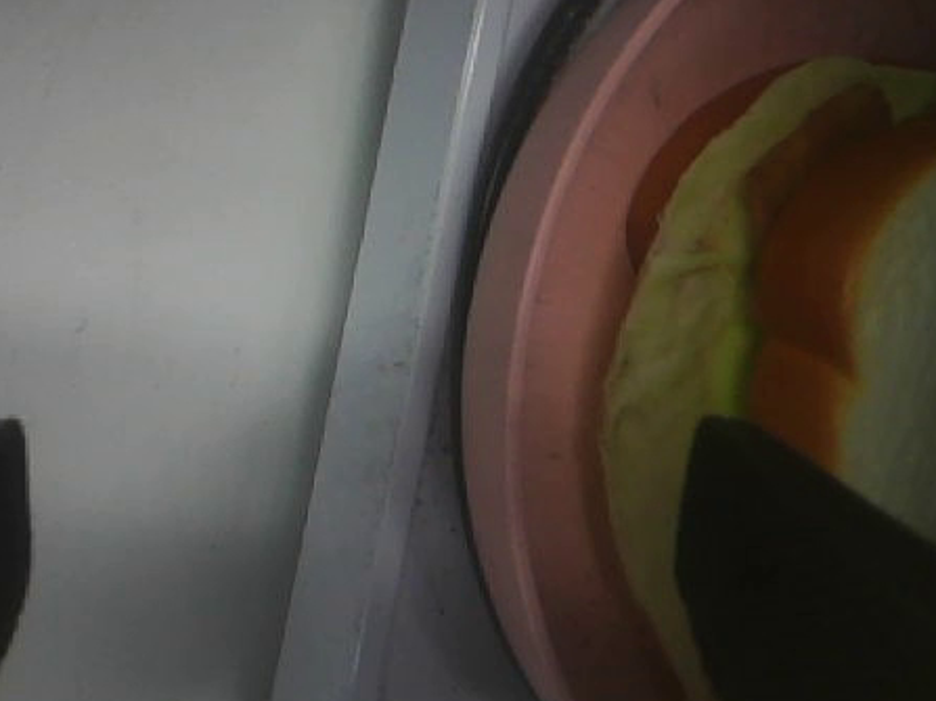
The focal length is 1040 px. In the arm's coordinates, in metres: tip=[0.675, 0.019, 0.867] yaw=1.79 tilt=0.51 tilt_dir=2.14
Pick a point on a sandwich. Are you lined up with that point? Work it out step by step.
Sandwich: at (865, 306)
Spot straight below the gripper: (78, 266)
Gap right in the picture ≈ 0.129 m
Gap up in the picture ≈ -0.001 m
Picture right, in the arm's axes = (cos(yaw), sin(yaw)) = (cos(1.79), sin(1.79)) = (-0.217, 0.976)
Picture up, in the arm's axes = (-sin(yaw), cos(yaw)) = (-0.976, -0.217)
Move = gap right × picture right + gap up × picture up = 0.129 × (-0.217, 0.976) + (-0.001) × (-0.976, -0.217) = (-0.027, 0.126) m
Goal = tip + move = (0.675, 0.019) + (-0.027, 0.126) = (0.648, 0.145) m
Length of the move = √((-0.027)² + 0.126²) = 0.129 m
Lined up (within 0.02 m)? 0.129 ≥ 0.02, so no
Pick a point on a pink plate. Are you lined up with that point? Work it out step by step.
Pink plate: at (551, 346)
Spot straight below the gripper: (78, 266)
Gap right in the picture ≈ 0.085 m
Gap up in the picture ≈ -0.014 m
Picture right, in the arm's axes = (cos(yaw), sin(yaw)) = (cos(1.79), sin(1.79)) = (-0.217, 0.976)
Picture up, in the arm's axes = (-sin(yaw), cos(yaw)) = (-0.976, -0.217)
Move = gap right × picture right + gap up × picture up = 0.085 × (-0.217, 0.976) + (-0.014) × (-0.976, -0.217) = (-0.005, 0.086) m
Goal = tip + move = (0.675, 0.019) + (-0.005, 0.086) = (0.670, 0.105) m
Length of the move = √((-0.005)² + 0.086²) = 0.086 m
Lined up (within 0.02 m)? 0.086 ≥ 0.02, so no
